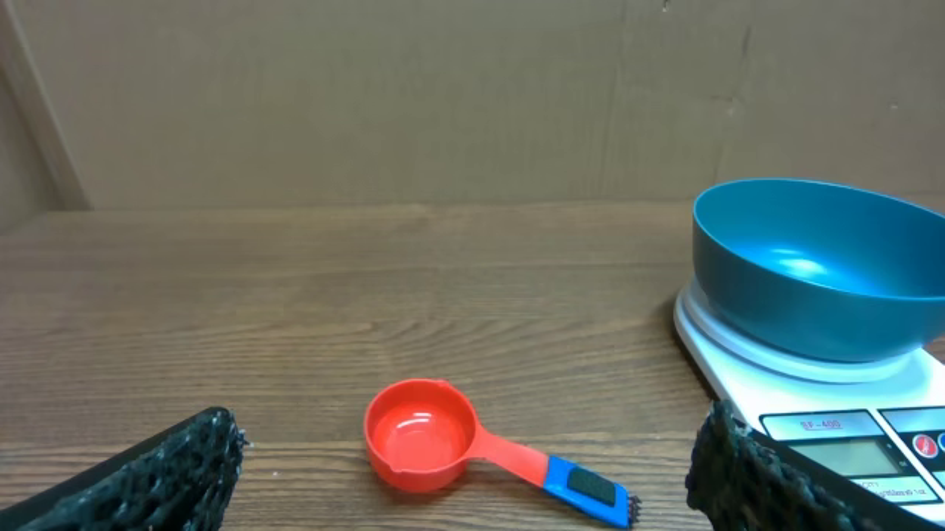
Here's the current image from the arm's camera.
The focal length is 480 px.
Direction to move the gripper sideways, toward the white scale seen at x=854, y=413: right.
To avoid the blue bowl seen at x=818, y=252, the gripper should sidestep left.
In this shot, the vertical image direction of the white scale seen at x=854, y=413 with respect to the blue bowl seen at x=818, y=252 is down.
